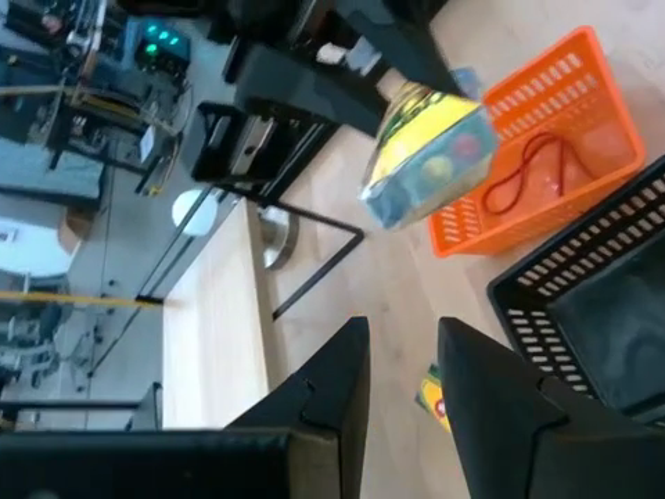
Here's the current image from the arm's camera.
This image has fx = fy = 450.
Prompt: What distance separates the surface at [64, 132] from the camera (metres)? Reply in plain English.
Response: The estimated depth of the surface at [64, 132] from the camera is 3.592 m.

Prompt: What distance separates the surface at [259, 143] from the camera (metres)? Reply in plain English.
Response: The estimated depth of the surface at [259, 143] from the camera is 0.221 m.

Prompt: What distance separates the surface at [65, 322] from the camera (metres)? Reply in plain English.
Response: The estimated depth of the surface at [65, 322] from the camera is 4.312 m.

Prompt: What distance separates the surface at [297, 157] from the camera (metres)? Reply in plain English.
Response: The estimated depth of the surface at [297, 157] from the camera is 0.633 m.

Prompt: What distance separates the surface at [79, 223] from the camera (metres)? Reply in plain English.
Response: The estimated depth of the surface at [79, 223] from the camera is 4.475 m.

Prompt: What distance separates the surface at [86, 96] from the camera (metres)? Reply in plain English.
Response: The estimated depth of the surface at [86, 96] from the camera is 3.558 m.

